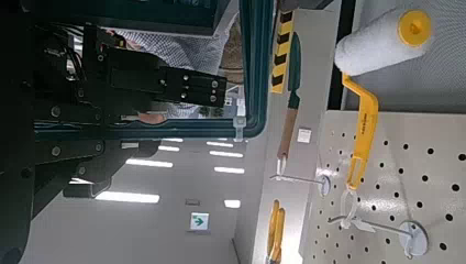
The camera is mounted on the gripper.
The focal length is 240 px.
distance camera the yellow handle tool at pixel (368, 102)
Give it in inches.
About 8.9 inches.
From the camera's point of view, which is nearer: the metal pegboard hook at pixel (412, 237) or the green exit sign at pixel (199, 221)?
The metal pegboard hook.
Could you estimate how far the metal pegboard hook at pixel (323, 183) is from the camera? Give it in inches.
About 16.6 inches.
